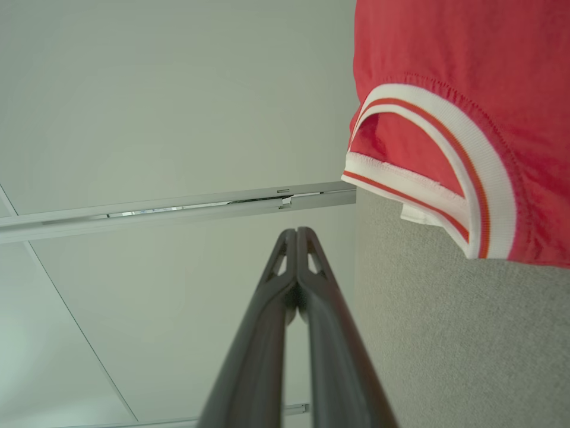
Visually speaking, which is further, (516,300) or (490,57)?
(516,300)

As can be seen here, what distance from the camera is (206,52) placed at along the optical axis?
659mm

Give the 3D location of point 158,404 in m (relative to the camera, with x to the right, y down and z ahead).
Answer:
(-0.542, 0.819, 1.242)

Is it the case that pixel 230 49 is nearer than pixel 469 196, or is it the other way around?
pixel 469 196

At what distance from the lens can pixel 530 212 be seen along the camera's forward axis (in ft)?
0.381

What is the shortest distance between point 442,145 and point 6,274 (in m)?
1.255

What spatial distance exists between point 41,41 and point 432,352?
0.927m

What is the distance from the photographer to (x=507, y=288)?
17.3cm

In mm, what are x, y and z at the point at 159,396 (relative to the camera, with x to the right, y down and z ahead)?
(-526, 764, 1213)

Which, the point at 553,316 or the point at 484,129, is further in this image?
the point at 553,316

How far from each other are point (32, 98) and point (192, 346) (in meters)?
0.910

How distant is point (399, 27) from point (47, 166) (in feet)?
3.023

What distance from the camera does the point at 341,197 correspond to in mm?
839

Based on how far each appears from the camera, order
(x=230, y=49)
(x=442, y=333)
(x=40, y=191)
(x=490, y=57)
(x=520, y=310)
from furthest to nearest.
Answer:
1. (x=40, y=191)
2. (x=230, y=49)
3. (x=442, y=333)
4. (x=520, y=310)
5. (x=490, y=57)

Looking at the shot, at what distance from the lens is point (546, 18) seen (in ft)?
0.331

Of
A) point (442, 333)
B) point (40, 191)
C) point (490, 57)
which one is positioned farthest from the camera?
point (40, 191)

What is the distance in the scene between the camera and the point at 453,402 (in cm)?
23.4

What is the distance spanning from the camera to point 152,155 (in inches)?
29.97

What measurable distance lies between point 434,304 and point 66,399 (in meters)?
1.599

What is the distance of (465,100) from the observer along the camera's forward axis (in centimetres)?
13.2

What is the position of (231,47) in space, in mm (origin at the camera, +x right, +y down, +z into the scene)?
(-121, -378, 657)

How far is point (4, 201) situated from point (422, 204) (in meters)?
1.067

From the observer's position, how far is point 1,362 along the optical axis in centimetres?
108.4
